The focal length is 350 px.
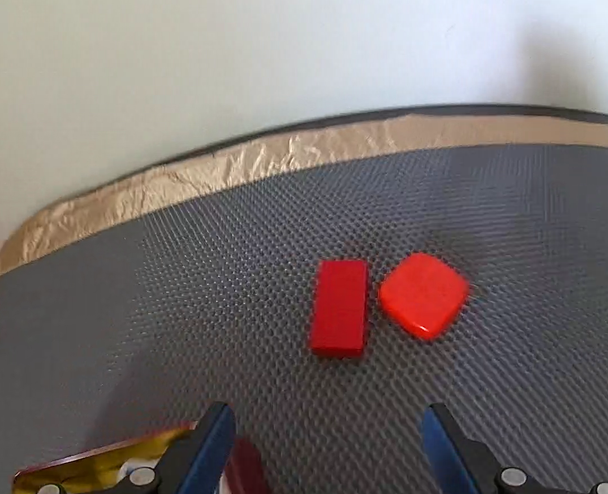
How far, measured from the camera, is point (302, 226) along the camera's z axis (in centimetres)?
26.5

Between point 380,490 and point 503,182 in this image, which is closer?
point 380,490

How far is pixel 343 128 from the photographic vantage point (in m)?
0.330

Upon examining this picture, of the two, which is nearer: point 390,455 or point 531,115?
point 390,455

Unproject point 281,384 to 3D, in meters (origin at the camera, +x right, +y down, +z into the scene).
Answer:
(-0.014, 0.080, 0.192)

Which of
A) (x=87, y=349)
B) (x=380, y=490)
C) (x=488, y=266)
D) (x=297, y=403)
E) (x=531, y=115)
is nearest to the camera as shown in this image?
(x=380, y=490)

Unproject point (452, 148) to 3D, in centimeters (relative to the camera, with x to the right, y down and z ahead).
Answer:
(13.3, -9.6, 29.2)

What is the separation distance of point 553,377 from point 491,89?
0.331 m

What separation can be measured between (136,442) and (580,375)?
0.251 metres

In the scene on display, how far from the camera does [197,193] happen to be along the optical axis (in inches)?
12.84

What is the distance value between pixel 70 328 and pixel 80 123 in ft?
0.790

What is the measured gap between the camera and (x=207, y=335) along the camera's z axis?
0.736ft

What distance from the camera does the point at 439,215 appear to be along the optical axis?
9.69 inches

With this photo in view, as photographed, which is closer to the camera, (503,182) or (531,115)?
(503,182)

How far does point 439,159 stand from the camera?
0.286 metres

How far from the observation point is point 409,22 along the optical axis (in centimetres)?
28.4

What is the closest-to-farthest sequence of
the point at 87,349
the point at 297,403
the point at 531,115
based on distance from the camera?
the point at 297,403, the point at 87,349, the point at 531,115

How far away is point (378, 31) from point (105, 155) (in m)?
0.341

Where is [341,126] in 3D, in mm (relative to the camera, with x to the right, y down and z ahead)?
(36, -122, 333)

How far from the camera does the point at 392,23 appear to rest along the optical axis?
0.286 meters

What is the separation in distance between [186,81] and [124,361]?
0.277m

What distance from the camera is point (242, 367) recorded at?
8.01 inches

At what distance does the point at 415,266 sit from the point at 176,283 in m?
0.179
